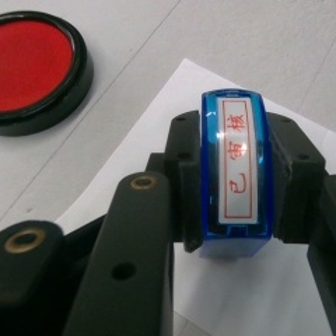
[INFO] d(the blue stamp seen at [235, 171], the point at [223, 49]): 97 mm
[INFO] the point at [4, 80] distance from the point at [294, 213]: 146 mm
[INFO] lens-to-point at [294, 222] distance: 86 mm
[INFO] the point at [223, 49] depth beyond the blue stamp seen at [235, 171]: 71 mm
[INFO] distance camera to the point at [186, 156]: 88 mm
